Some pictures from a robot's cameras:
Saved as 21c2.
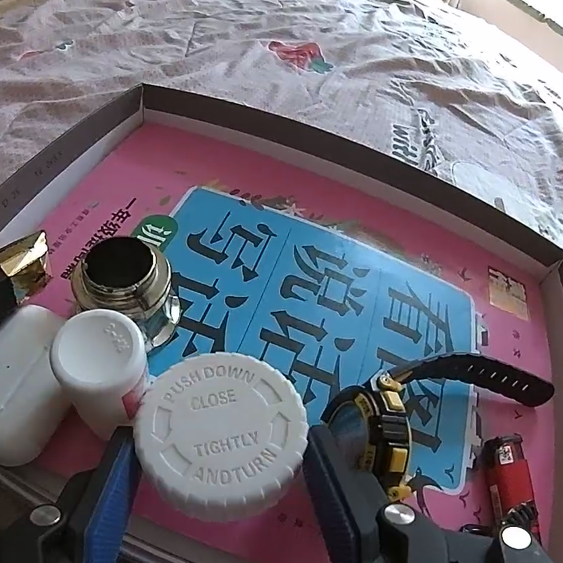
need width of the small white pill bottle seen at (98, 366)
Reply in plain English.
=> It measures about 2.5 cm.
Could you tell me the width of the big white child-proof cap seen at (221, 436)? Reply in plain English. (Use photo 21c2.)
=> It measures about 4.7 cm.
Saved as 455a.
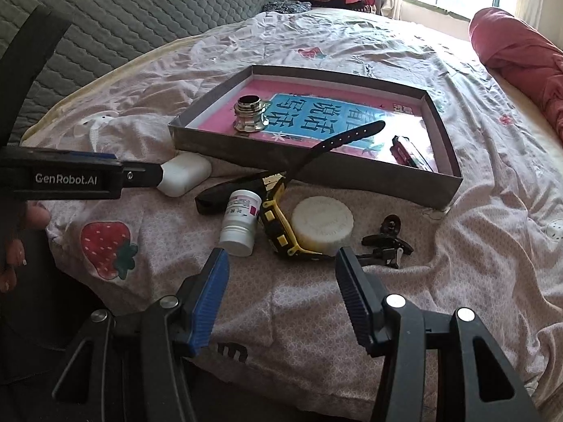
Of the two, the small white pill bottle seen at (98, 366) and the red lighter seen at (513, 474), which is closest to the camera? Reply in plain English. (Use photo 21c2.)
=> Looks like the small white pill bottle.
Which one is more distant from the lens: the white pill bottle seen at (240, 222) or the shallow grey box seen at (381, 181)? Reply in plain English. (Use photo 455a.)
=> That's the shallow grey box.
